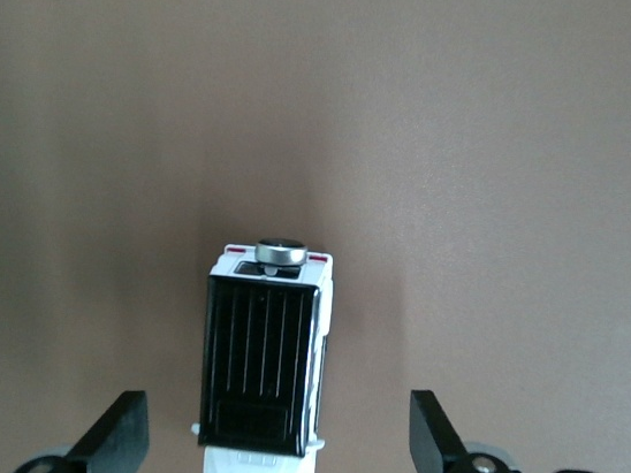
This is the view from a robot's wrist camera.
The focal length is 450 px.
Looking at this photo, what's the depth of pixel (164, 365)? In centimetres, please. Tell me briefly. Pixel (164, 365) lies at roughly 23cm from the camera.
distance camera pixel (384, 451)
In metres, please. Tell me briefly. The z-distance from the camera to pixel (384, 451) is 0.23m.
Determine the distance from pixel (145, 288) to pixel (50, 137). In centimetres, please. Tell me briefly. The segment joining pixel (145, 288) and pixel (50, 137) has a length of 9cm.
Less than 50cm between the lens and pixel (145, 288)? Yes
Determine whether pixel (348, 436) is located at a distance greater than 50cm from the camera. No
